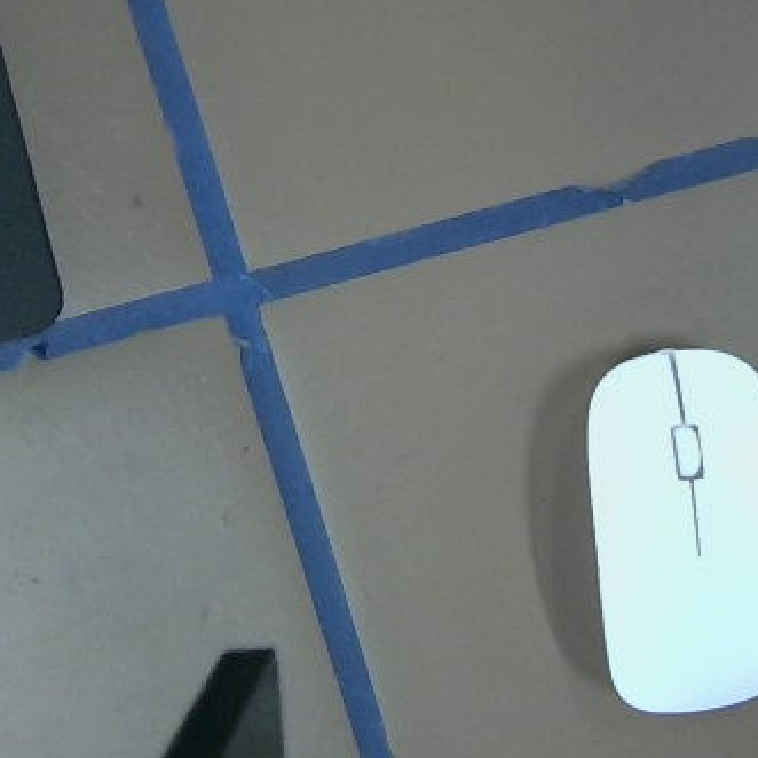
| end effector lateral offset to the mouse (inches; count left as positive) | -1.4 |
